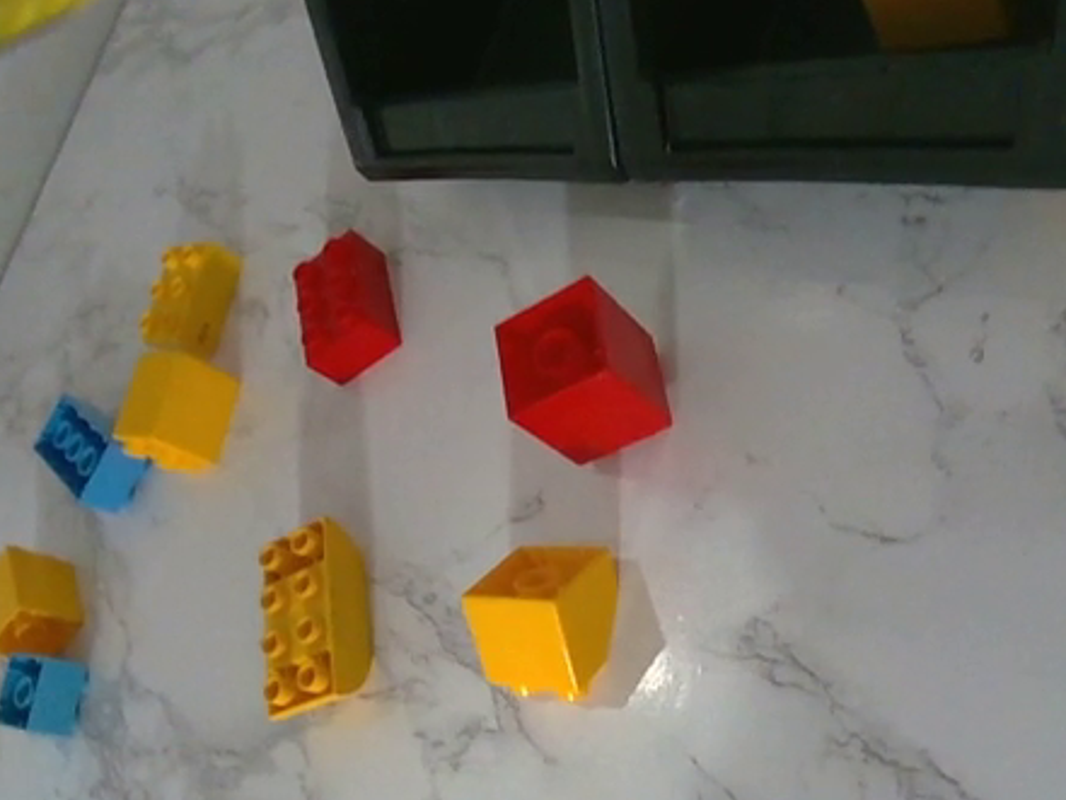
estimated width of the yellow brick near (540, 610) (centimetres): 4.1
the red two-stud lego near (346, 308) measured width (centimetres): 3.5
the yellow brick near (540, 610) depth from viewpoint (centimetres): 24.8
